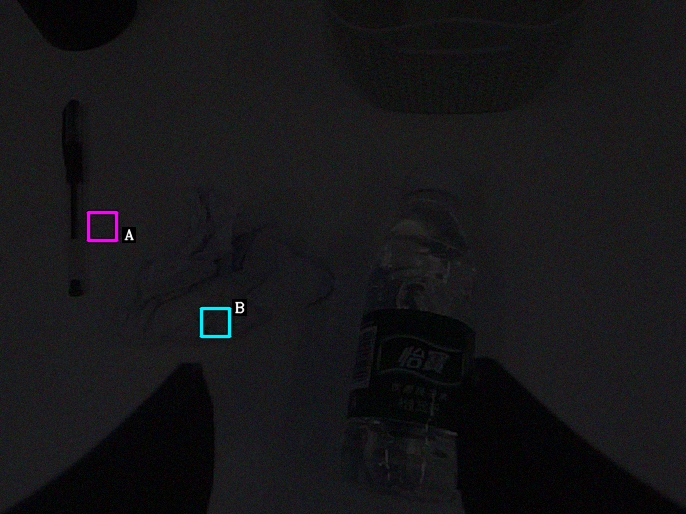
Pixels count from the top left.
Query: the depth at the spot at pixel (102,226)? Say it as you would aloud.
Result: Forty-three centimetres.
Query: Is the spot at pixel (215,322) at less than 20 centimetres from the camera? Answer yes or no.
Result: No.
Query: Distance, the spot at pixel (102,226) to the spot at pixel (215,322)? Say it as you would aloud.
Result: Twelve centimetres.
